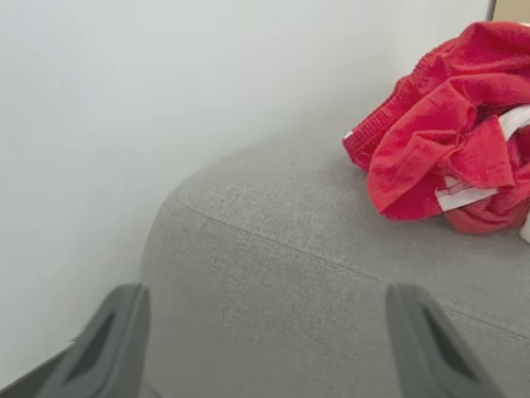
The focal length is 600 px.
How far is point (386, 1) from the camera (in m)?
1.235
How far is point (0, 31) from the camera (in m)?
0.560
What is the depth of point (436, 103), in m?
0.428
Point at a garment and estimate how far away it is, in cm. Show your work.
Pixel: (468, 146)
Endpoints: (469, 231), (507, 22)
Apparent size = √((507 - 469)² + (231 - 22)²) = 212 px
Actual size ≈ 15.1 cm
Depth = focal length × actual size / apparent size = 600 × 15.1 / 212 = 42.7 cm
